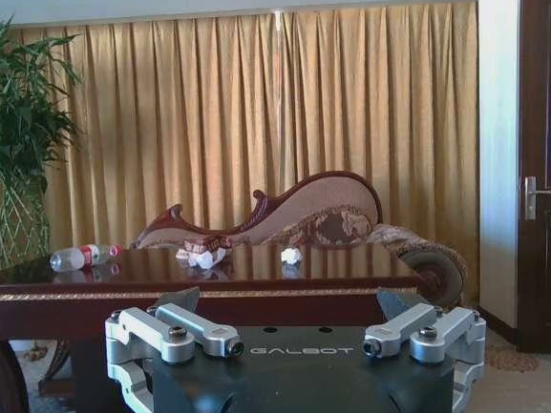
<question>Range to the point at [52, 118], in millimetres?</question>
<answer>The depth is 2448 millimetres.</answer>
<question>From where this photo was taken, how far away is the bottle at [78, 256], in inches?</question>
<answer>It's roughly 41.6 inches from the lens.</answer>
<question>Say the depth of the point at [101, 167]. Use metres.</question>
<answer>It's 3.085 metres away.</answer>
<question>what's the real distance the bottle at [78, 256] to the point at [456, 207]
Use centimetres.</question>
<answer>Close to 282.4 centimetres.</answer>
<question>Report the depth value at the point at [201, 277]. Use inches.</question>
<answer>Maybe 37.5 inches.</answer>
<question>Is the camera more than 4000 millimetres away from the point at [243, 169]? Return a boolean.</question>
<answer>False</answer>
